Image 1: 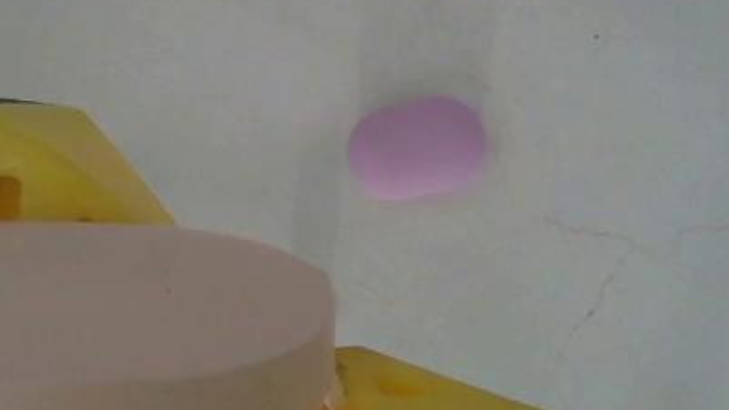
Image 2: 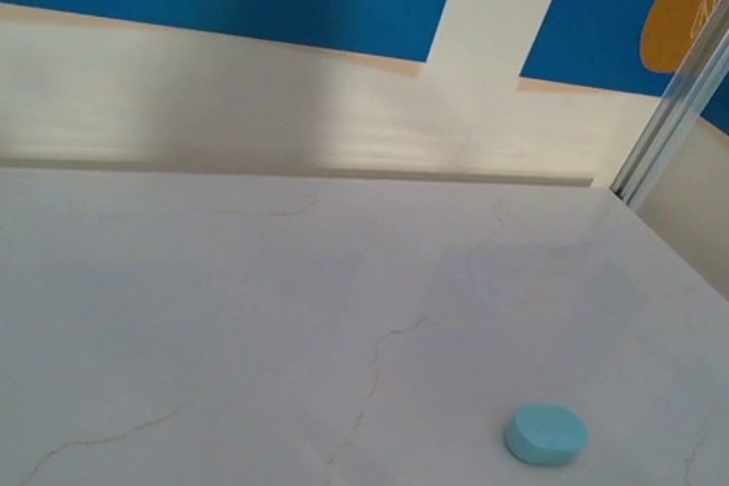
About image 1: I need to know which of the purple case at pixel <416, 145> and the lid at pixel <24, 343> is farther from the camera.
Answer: the purple case
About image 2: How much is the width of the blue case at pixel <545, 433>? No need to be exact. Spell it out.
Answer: six centimetres
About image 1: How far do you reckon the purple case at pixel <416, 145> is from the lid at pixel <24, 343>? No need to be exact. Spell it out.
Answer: twenty-six centimetres
